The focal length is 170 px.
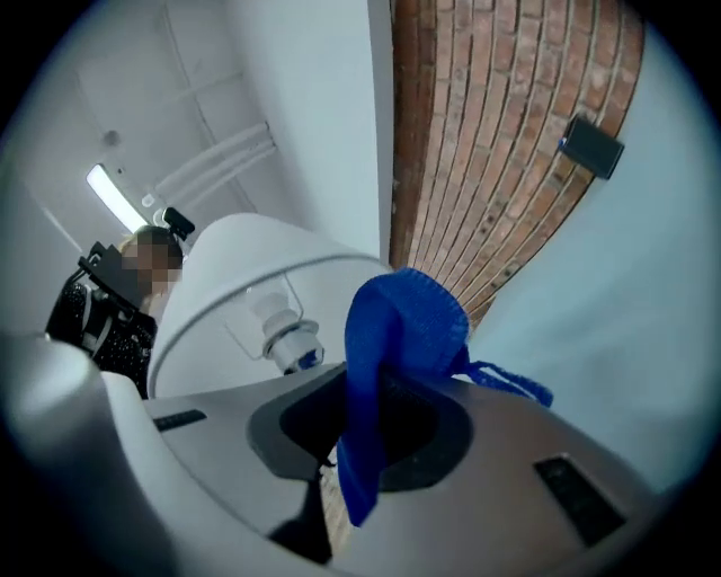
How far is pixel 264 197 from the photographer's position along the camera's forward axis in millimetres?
1878

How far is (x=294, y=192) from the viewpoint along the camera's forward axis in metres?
1.72

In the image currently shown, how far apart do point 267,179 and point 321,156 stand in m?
1.36

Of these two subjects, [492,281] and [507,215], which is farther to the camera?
[492,281]

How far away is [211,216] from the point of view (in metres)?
1.66

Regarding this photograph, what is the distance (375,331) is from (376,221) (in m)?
0.89

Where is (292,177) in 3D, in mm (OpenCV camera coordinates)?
(-709, -1062, 1487)

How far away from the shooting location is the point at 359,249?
1.35 m

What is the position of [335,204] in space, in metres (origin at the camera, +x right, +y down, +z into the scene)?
(-0.202, -0.573, 1.174)

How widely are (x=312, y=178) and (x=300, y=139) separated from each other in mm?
310

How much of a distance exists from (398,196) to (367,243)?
0.41 m

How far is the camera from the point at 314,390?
0.07m

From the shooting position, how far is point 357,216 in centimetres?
104.3

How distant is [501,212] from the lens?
0.48 m

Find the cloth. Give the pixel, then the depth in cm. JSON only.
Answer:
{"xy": [400, 339], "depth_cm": 9.9}

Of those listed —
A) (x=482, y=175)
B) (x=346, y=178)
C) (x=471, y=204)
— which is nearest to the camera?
(x=482, y=175)

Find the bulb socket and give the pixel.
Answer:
(288, 333)

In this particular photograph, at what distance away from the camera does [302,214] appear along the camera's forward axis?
206.2 cm

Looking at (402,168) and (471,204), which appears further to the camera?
(402,168)
